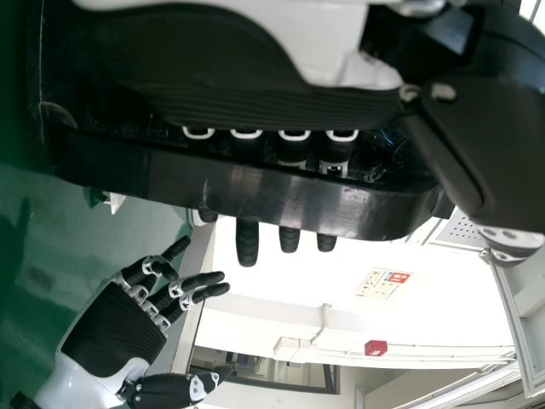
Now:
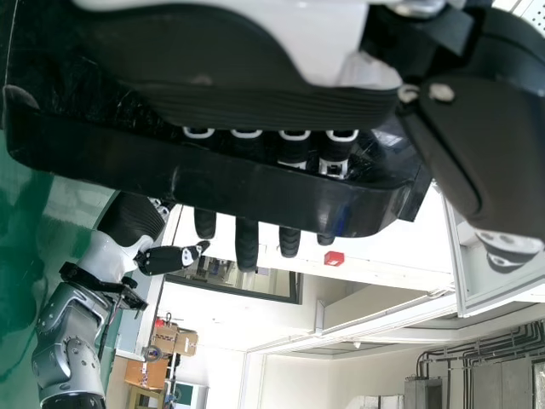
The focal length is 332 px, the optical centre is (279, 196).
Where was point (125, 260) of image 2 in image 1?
[104, 395]
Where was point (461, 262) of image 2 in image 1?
[524, 336]
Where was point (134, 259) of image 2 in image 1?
[118, 393]
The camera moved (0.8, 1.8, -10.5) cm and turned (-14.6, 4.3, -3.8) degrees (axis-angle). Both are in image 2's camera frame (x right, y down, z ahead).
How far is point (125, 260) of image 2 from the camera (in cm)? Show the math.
In image 1: (104, 395)
Lens distortion: too large to triangulate
Depth by eye ~ 31.6 cm
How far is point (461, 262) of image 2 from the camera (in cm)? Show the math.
In image 1: (524, 336)
Lens distortion: too large to triangulate
Depth by eye ~ 81.1 cm
